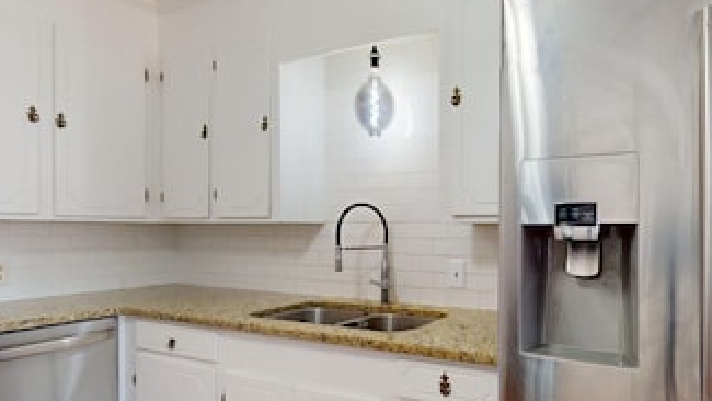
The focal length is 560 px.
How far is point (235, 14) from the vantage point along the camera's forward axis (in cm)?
287

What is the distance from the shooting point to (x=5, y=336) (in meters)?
2.32

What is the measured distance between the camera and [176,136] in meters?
3.13

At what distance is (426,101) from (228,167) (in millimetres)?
1000

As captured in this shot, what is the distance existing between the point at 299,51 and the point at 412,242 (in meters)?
0.96

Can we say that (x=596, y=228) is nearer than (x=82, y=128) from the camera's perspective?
Yes

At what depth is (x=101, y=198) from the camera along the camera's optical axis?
3.01m

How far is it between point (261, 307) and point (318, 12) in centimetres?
127

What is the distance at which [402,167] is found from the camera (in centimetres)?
256

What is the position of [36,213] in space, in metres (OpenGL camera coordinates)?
(-1.32, -0.07, -2.79)

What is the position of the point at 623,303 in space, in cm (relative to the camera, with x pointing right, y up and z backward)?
(56, -22, -108)

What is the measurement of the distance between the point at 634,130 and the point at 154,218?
2675 millimetres

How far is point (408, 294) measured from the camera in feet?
8.09

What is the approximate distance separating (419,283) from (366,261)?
31 centimetres

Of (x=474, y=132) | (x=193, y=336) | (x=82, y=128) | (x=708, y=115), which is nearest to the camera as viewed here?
(x=708, y=115)

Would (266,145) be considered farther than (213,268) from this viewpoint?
No

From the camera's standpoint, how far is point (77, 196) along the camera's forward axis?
2.93 metres

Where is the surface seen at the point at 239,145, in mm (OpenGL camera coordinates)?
(-500, 245, -2809)

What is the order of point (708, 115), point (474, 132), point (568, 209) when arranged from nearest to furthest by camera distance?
point (708, 115), point (568, 209), point (474, 132)

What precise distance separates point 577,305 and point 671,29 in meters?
0.59

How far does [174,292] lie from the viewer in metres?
3.13

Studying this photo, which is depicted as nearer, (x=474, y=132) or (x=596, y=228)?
(x=596, y=228)

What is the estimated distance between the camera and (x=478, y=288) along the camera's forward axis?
2234 mm
